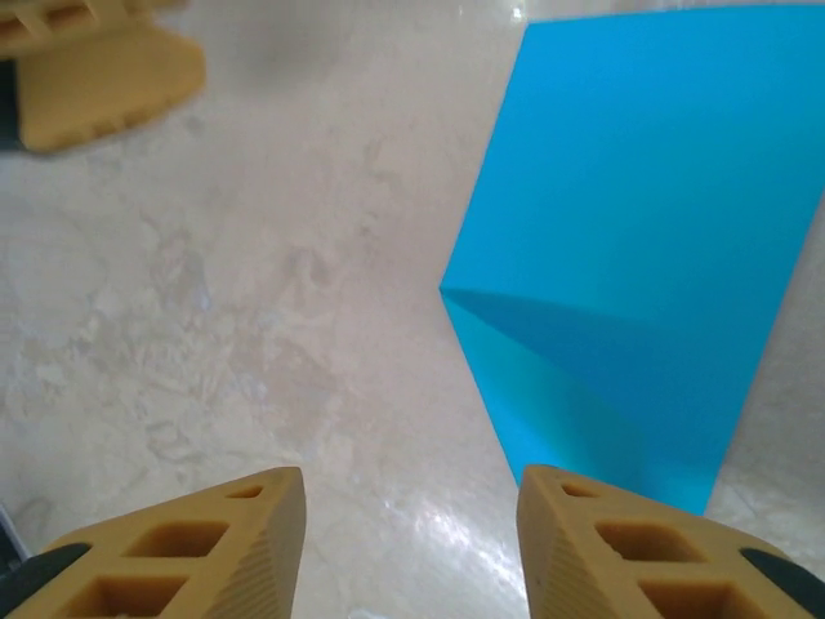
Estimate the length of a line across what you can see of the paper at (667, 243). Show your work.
Actual size: about 9.8 cm
Edge pixels: (477, 181), (788, 283)
Size in the image = sqrt((788 - 477)^2 + (283 - 181)^2) = 327 px
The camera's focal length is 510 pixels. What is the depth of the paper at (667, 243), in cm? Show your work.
Distance = focal length * actual size / size in the image = 510 * 9.8 / 327 = 15.3 cm
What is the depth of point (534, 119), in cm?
17.4
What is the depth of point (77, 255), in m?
0.350
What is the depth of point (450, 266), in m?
0.186
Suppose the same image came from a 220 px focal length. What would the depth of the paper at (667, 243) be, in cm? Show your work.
Distance = focal length * actual size / size in the image = 220 * 9.8 / 327 = 6.6 cm
